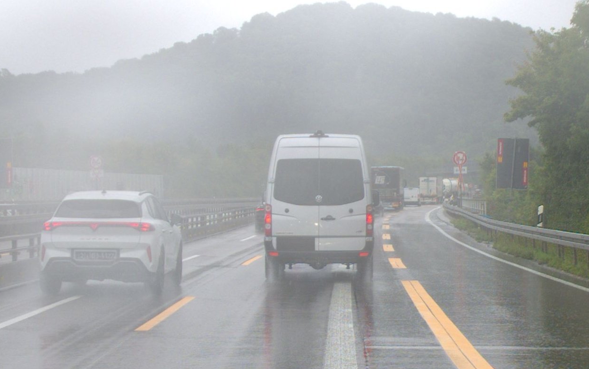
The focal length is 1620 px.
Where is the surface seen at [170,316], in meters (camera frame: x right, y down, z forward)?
(-1.56, 1.65, 20.33)

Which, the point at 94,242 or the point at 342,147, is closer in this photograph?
the point at 94,242

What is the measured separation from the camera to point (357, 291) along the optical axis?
2585 cm

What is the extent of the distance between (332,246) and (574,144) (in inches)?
1382

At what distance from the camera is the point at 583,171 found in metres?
67.1

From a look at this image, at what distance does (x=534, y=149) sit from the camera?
6347 centimetres

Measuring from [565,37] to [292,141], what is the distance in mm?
39717

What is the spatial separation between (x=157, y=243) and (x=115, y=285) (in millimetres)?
931

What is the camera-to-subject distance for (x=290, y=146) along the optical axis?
28.2 metres

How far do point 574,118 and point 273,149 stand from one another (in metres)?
35.3

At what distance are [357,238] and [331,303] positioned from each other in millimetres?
1201

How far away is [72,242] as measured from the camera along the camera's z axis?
23326 mm

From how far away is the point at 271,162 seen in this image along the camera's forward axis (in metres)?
28.2

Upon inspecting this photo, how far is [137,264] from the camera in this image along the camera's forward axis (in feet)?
76.7

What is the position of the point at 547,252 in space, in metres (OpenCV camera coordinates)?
(6.63, 1.77, 42.20)

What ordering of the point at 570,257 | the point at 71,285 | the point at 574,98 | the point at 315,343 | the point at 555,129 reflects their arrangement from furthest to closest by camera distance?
the point at 555,129 > the point at 574,98 > the point at 570,257 > the point at 315,343 > the point at 71,285

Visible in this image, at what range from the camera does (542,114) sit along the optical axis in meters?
63.0

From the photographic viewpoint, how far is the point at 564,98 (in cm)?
6180

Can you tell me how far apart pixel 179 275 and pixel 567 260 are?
44.2ft

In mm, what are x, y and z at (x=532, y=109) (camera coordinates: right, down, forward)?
(9259, -2888, 62905)

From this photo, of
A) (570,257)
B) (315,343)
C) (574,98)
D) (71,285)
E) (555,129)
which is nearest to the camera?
(71,285)

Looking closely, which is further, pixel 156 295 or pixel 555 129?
pixel 555 129

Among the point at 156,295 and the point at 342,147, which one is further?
the point at 342,147
